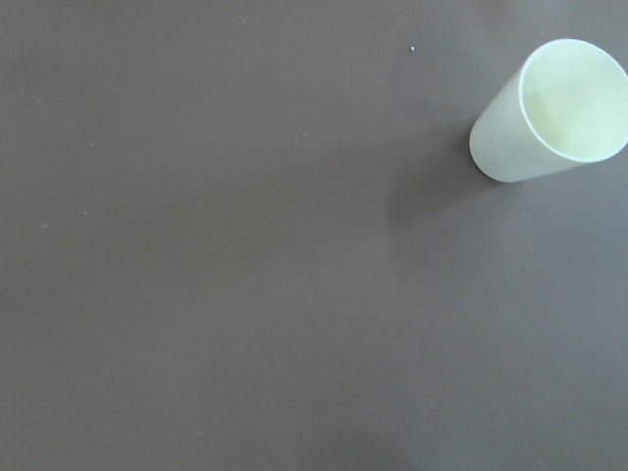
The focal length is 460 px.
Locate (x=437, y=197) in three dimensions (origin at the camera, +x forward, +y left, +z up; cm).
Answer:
(33.2, -8.9, 2.9)

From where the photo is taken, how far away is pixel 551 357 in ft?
1.06

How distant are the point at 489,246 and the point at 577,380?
0.11 metres

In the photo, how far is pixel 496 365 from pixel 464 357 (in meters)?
0.02

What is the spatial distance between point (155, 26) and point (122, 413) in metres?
0.26

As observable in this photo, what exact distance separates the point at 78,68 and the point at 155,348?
0.20 metres

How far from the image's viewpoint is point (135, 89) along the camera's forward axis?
31.5cm

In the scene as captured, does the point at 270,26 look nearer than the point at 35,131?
No

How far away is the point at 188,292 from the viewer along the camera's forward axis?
0.976 ft

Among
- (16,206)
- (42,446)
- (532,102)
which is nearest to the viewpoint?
(42,446)

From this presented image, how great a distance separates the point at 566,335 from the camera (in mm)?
328

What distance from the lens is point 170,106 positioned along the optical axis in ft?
1.04

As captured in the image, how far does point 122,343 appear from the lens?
0.29 metres

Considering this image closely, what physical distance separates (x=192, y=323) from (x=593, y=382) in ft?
0.93

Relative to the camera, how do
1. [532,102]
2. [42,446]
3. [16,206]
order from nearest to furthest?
[42,446], [16,206], [532,102]

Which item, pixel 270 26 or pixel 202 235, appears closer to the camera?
pixel 202 235

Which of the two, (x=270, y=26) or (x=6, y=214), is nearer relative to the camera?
(x=6, y=214)

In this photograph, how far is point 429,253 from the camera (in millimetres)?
324

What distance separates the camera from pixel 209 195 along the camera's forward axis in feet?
1.02

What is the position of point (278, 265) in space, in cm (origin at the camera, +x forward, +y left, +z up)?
(30.8, 2.5, -1.8)

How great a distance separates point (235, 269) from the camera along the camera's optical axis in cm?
30.4

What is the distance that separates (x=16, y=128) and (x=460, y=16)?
0.33 meters

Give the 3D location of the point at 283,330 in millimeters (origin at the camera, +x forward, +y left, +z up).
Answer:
(302, 21, -61)
